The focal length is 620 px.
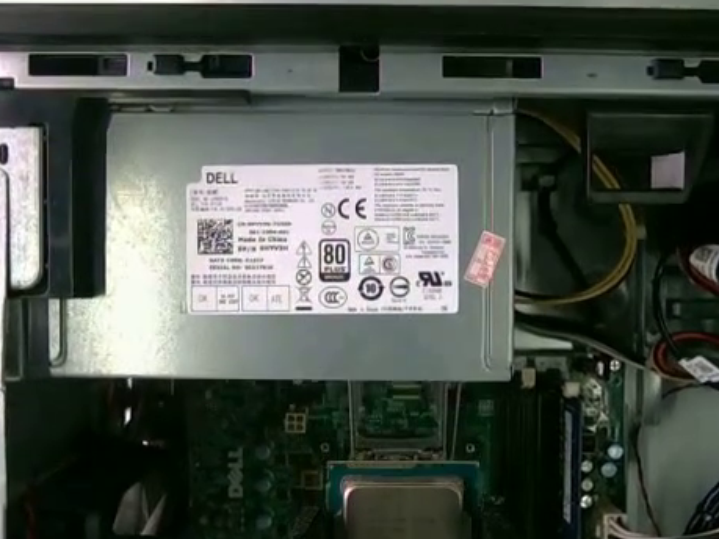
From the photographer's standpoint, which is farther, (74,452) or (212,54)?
(74,452)

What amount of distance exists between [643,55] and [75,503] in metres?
0.209

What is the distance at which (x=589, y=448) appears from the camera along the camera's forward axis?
308 mm

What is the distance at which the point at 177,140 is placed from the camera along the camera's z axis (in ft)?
0.584

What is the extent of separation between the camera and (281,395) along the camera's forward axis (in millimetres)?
320

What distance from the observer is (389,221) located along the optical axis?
17.8 centimetres

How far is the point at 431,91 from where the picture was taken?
170 mm

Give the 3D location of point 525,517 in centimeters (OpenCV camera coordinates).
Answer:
(8.5, 12.7, 31.1)

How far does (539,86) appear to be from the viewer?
16.9 cm

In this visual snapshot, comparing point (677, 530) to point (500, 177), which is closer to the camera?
point (500, 177)

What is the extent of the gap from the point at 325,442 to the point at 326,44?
0.697 feet

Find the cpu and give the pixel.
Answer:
(401, 535)

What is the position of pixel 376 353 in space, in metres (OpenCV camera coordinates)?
(0.005, 0.024, 0.177)

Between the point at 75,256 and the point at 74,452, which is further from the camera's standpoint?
the point at 74,452

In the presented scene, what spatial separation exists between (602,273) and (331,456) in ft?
0.568

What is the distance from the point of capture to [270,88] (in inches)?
6.67

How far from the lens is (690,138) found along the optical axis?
179 mm

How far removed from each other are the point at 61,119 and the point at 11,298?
1.97 inches

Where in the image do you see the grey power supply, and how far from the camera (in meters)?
(282, 240), 0.178 meters
